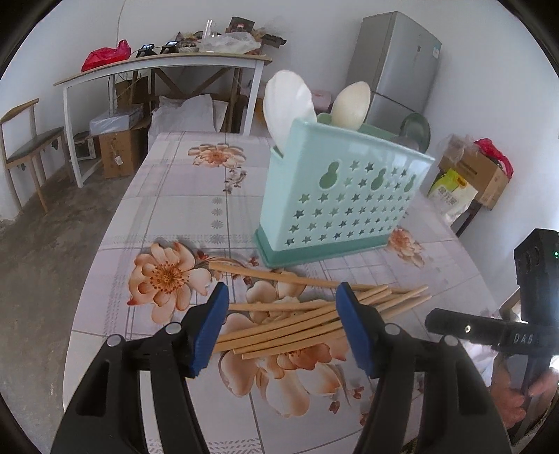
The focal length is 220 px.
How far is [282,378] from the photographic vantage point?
13.5 cm

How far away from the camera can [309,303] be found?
0.189m

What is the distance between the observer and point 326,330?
0.558ft

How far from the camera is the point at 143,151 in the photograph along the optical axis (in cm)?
115.1

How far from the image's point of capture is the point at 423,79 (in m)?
1.197

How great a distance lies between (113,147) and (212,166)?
3.697 feet

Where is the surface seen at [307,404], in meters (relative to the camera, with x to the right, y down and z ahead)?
(0.020, 0.124, 0.121)

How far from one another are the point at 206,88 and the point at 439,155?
6.332ft

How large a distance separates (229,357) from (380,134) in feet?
0.903

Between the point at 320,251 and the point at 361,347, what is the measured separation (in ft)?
0.535

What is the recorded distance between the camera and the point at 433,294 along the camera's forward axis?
0.232 metres

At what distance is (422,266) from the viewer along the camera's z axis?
0.887 ft

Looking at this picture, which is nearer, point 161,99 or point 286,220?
point 286,220

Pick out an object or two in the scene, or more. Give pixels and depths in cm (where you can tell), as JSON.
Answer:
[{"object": "cluttered white side table", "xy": [164, 62]}, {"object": "wooden chair", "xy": [31, 143]}, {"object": "grey fridge", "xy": [398, 66]}, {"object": "mint-green utensil holder", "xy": [342, 195], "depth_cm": 18.3}]

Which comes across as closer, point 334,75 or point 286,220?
point 286,220

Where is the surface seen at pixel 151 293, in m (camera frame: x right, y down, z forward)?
(-0.115, 0.052, 0.162)

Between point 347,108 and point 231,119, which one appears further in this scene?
point 231,119

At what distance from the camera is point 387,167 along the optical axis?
17.6cm
